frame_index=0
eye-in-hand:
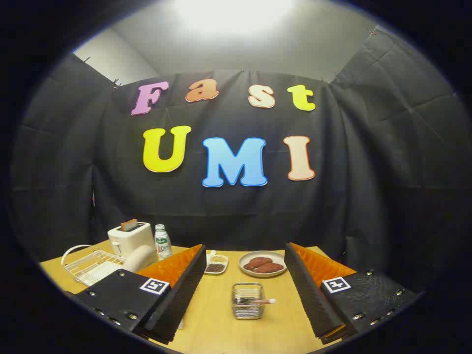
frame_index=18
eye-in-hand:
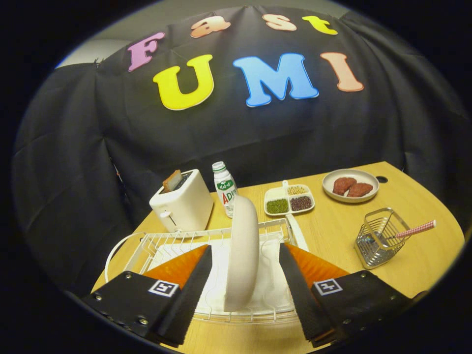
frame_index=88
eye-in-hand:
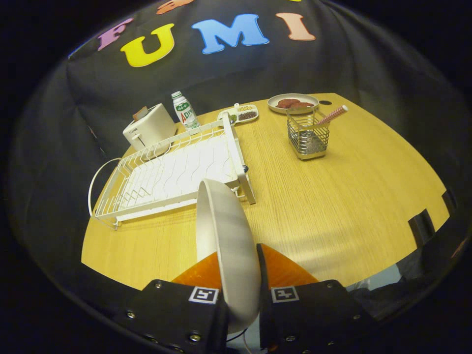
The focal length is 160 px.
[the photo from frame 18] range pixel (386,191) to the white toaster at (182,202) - 621 millimetres
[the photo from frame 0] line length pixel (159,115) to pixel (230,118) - 487 millimetres
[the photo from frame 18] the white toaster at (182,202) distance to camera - 389 millimetres
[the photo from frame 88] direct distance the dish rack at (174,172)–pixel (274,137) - 284 millimetres
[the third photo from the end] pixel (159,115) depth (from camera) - 929 millimetres
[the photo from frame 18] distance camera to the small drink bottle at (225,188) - 433 millimetres
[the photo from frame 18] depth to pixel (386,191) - 348 millimetres
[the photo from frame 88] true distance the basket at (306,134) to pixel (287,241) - 229 millimetres
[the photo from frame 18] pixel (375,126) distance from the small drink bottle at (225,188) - 869 millimetres
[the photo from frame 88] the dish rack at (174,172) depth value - 413 millimetres
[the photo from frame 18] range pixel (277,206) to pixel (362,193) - 266 millimetres
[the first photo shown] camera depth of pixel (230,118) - 937 millimetres
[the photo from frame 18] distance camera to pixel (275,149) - 700 millimetres
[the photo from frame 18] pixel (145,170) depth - 795 millimetres
